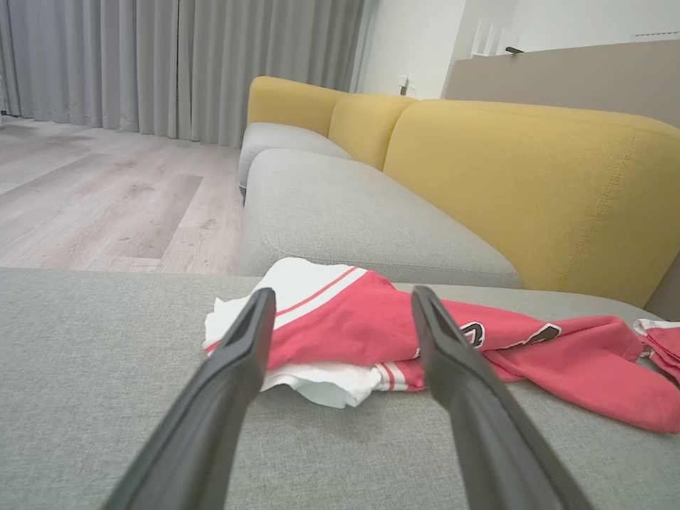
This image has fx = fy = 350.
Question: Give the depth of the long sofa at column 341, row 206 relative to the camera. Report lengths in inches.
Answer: 30.4 in

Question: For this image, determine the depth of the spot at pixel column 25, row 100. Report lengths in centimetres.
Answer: 278.8 cm

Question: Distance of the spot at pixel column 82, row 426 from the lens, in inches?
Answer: 7.4 in

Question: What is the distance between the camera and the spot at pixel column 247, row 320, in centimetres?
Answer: 8.8 cm

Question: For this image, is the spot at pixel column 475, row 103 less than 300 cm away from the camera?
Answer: Yes

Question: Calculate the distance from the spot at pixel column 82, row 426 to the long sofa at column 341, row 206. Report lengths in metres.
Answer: 0.637 m

